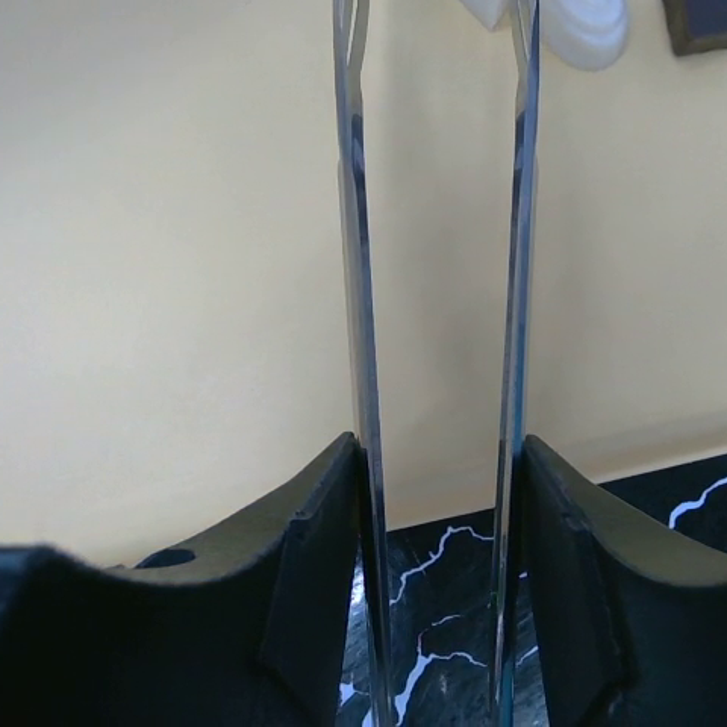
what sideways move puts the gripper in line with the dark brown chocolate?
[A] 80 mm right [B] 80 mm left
A
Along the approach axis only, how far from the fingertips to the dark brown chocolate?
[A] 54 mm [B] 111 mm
B
